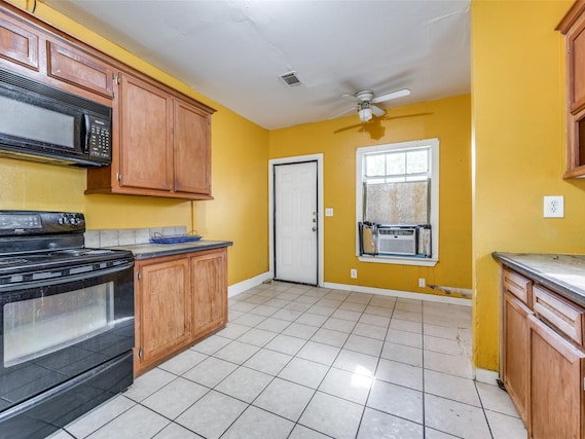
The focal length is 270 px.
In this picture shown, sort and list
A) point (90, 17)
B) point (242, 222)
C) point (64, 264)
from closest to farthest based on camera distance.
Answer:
point (64, 264) < point (90, 17) < point (242, 222)

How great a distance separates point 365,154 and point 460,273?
79.2 inches

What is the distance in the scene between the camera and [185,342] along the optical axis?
7.39 ft

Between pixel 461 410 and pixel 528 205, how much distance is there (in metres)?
1.33

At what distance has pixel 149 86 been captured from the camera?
2.22m

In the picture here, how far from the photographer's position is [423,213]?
3688 mm

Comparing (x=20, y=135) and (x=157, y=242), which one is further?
(x=157, y=242)

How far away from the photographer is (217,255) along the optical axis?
2.59 meters

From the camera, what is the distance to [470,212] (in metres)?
3.47

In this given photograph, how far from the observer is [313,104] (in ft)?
12.1

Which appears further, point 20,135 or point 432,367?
point 432,367

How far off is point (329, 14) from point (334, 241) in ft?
9.50

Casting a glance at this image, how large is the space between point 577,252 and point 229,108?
12.4ft

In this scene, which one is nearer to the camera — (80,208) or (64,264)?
(64,264)

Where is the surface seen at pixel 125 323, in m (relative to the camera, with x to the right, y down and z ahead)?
(-1.11, 0.69, 1.77)

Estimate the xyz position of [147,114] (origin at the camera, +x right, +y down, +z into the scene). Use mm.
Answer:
(-1213, -876, 2220)

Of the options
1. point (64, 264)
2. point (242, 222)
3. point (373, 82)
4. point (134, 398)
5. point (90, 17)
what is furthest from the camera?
point (242, 222)

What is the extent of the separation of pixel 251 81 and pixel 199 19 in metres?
1.01

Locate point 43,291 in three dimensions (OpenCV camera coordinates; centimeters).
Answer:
(-128, 37, 135)

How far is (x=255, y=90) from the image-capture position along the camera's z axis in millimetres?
3250

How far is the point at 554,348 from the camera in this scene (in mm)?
1115

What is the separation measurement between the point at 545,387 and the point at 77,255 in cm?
248

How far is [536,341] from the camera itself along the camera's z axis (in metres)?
1.29
